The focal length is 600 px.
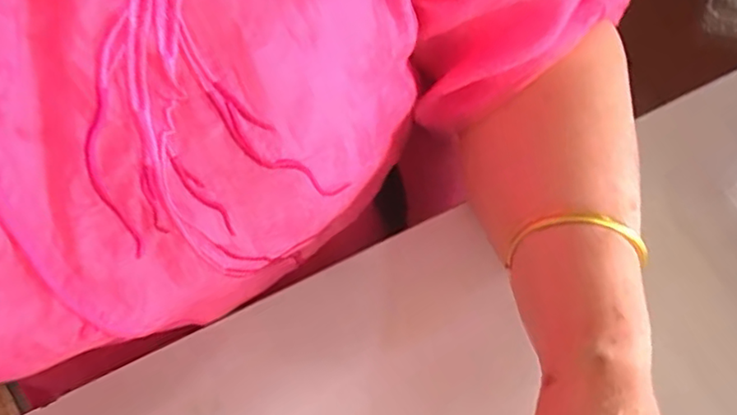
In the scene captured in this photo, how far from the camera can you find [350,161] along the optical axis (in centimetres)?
27.2

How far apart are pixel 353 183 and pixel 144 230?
0.291 feet

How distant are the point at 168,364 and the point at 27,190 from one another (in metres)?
0.147

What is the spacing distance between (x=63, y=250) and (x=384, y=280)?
0.508 ft

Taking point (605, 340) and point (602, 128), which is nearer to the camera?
point (605, 340)

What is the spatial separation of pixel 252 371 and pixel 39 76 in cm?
18.4

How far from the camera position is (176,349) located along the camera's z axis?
0.347 meters

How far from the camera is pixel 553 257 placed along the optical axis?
0.259 meters

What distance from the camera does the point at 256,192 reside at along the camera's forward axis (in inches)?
9.75

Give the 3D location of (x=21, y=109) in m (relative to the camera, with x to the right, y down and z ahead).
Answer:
(-0.110, -0.030, 0.219)

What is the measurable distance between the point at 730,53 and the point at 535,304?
1.851ft

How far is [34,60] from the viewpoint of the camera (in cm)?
21.4

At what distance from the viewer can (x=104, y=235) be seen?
0.242m

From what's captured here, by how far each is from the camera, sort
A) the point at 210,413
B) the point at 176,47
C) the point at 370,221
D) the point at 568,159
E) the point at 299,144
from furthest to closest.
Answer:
the point at 370,221
the point at 210,413
the point at 568,159
the point at 299,144
the point at 176,47

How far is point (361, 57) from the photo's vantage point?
0.806 feet

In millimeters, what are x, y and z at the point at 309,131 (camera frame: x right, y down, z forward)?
(-21, -28, 243)

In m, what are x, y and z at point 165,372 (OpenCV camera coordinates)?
(-0.110, 0.092, 0.343)

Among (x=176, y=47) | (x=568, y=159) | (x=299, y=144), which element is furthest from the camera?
(x=568, y=159)

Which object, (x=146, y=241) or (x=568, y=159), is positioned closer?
(x=146, y=241)

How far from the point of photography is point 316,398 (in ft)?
1.070

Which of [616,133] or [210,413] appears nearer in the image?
[616,133]

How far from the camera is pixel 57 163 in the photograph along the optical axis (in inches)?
9.05

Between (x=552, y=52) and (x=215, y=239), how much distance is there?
180 mm
